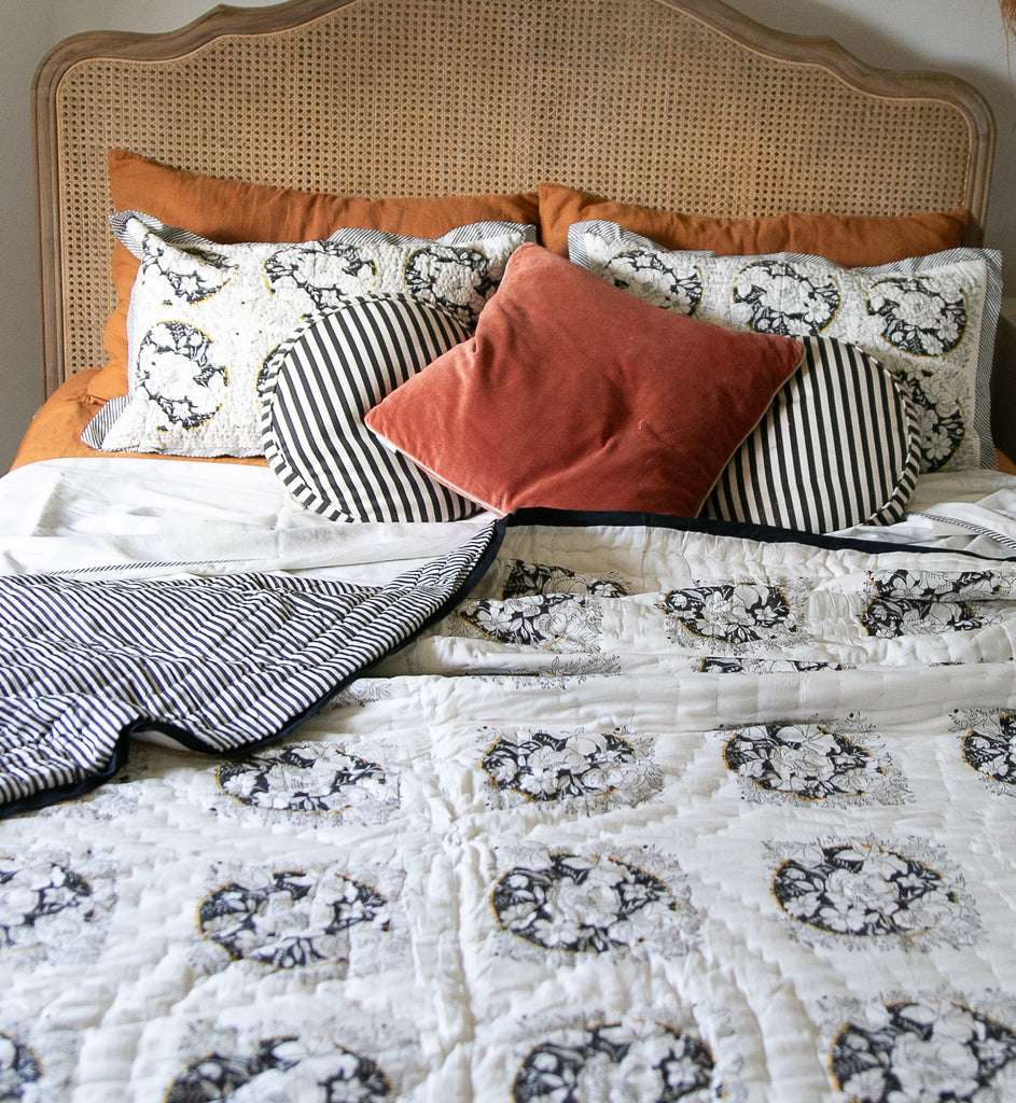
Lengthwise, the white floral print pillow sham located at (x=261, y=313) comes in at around 0.78 m.
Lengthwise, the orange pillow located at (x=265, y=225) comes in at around 0.74 m.
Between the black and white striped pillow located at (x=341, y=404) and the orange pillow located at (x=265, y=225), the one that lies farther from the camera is the orange pillow.
